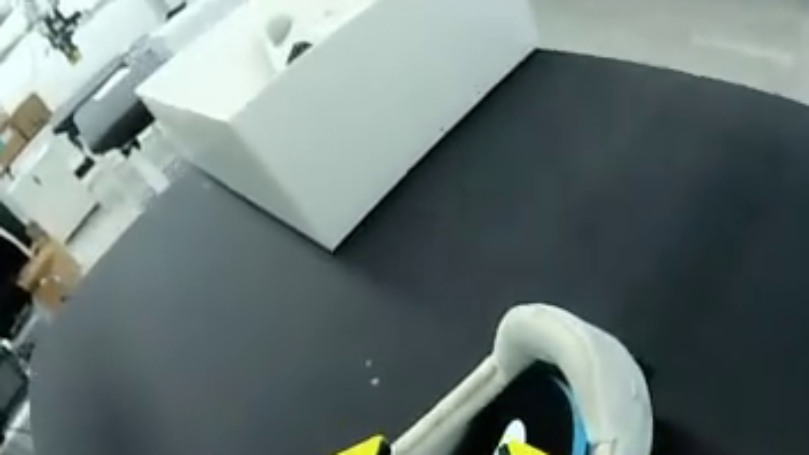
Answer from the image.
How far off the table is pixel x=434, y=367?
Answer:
Its height is 0.0 centimeters.
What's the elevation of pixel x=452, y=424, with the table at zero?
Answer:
It's 8.1 centimeters up.
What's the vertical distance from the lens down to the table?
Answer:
It's 23.8 centimeters up.
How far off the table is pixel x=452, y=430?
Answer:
It's 8.1 centimeters up.
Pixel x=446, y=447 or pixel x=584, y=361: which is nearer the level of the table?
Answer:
Pixel x=446, y=447 is lower.
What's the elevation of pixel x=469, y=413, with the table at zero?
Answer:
It's 8.0 centimeters up.
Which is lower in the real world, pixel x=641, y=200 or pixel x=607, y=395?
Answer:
Pixel x=641, y=200 is lower.
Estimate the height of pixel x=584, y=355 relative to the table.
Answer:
It's 11.8 centimeters up.
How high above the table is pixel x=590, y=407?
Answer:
Its height is 11.1 centimeters.
